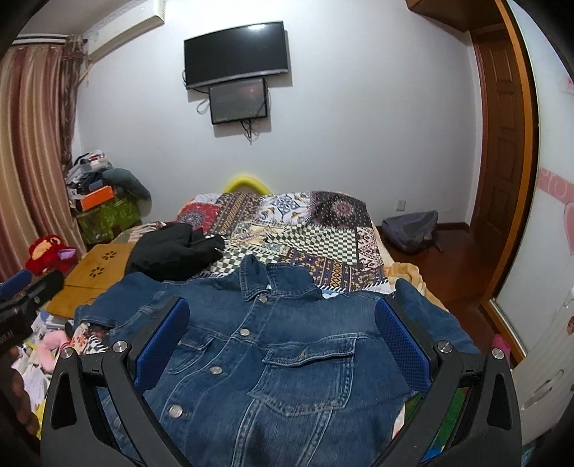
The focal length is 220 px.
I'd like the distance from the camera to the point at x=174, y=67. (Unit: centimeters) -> 117.7 centimeters
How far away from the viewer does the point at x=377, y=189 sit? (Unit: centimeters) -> 159.9 centimeters
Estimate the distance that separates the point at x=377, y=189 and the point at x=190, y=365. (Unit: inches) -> 67.0 inches
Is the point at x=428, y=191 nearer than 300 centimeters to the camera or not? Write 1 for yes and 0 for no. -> 1
